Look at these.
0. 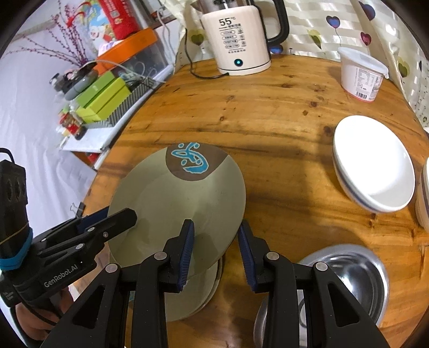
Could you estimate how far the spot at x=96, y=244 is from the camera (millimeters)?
I'd estimate 99 millimeters.
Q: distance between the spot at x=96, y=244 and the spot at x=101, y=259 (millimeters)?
162 millimeters
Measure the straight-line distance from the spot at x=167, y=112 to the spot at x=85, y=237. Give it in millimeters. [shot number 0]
That's roughly 313 millimeters.
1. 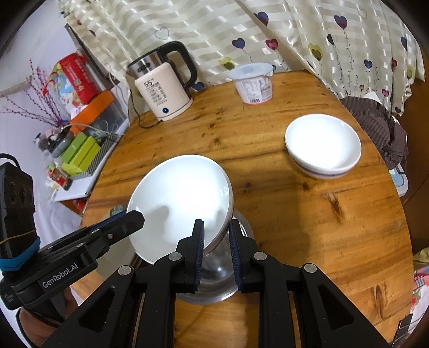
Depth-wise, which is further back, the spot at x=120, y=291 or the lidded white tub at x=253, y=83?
The more distant is the lidded white tub at x=253, y=83.
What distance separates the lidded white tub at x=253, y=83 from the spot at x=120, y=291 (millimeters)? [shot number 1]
411 millimeters
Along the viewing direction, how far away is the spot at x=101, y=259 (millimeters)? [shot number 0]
Somewhere near 205 millimeters.
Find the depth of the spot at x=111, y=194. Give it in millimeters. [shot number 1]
About 388 millimeters from the camera.
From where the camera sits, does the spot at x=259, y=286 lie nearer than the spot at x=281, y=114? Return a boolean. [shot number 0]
true
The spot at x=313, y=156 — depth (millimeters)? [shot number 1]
Depth: 209 millimeters.
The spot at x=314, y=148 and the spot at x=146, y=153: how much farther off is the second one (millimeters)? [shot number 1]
by 219 millimeters
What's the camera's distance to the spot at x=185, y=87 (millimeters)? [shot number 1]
Estimated at 474 millimeters.
